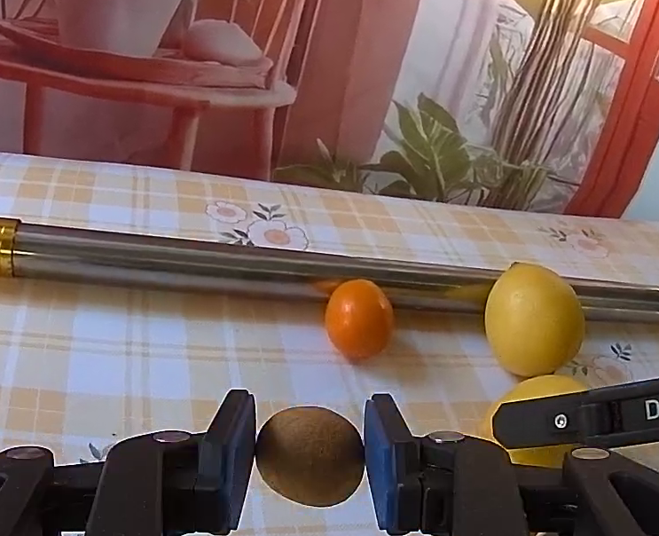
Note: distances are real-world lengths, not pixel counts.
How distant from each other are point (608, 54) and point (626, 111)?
0.287 ft

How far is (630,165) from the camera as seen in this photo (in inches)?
33.03

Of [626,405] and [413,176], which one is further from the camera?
[413,176]

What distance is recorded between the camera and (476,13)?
708 mm

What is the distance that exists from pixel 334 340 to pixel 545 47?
1.854 feet

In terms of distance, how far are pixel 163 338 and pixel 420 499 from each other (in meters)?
0.23

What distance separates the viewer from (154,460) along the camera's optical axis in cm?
9.4

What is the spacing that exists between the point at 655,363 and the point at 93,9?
628 mm

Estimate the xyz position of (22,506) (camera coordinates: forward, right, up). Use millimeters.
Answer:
(77, -40, -32)

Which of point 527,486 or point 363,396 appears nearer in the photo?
point 527,486

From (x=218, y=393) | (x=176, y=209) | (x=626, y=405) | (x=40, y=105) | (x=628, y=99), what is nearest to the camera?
(x=626, y=405)

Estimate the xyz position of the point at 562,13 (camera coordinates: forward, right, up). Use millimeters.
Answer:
(712, 278, 298)

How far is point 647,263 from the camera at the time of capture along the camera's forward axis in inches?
20.83

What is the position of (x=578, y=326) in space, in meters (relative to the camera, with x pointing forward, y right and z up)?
(0.340, 0.134, -0.032)

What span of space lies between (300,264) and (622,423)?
0.20 meters

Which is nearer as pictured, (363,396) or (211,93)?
(363,396)

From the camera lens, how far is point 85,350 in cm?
29.7

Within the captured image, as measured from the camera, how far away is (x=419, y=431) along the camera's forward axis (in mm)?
309

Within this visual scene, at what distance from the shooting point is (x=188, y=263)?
0.34 meters

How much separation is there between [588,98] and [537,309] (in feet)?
1.79

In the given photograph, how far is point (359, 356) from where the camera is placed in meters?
0.33

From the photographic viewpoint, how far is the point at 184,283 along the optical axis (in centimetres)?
34.0

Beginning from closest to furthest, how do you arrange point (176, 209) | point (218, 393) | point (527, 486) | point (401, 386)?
point (527, 486) < point (218, 393) < point (401, 386) < point (176, 209)
